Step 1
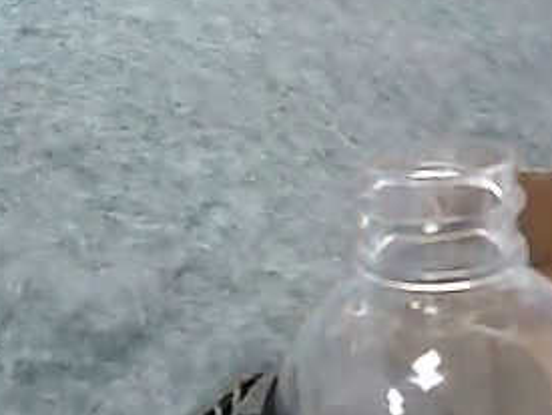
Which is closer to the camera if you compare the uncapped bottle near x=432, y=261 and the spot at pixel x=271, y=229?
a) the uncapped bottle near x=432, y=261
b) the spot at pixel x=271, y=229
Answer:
a) the uncapped bottle near x=432, y=261
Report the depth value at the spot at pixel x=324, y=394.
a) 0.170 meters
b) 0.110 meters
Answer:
b) 0.110 meters
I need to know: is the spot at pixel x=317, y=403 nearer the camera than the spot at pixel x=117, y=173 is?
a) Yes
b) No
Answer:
a) Yes
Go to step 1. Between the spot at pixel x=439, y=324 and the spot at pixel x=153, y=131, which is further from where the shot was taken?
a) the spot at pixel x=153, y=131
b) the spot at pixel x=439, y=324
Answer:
a) the spot at pixel x=153, y=131
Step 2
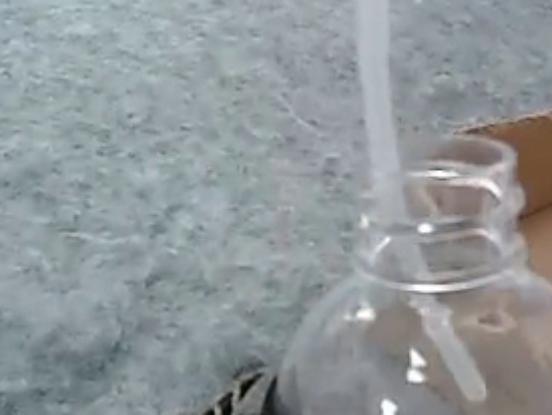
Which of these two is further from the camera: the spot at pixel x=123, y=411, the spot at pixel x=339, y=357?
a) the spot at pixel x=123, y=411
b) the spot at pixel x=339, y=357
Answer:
a) the spot at pixel x=123, y=411
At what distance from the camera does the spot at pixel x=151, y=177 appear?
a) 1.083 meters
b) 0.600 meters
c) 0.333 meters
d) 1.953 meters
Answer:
c) 0.333 meters
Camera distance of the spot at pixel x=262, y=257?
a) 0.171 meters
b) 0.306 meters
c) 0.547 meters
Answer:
b) 0.306 meters
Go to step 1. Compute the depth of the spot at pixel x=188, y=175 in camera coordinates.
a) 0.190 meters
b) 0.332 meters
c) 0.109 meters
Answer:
b) 0.332 meters
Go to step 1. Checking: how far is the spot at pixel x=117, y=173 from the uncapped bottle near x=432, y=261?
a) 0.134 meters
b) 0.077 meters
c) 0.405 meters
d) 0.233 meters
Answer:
d) 0.233 meters
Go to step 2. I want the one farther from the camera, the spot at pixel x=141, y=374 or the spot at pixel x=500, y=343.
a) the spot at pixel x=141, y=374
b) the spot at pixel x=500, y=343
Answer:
a) the spot at pixel x=141, y=374
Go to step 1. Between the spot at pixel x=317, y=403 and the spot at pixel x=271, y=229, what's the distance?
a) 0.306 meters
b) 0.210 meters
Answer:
b) 0.210 meters
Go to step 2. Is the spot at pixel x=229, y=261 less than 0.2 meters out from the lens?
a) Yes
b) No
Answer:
b) No
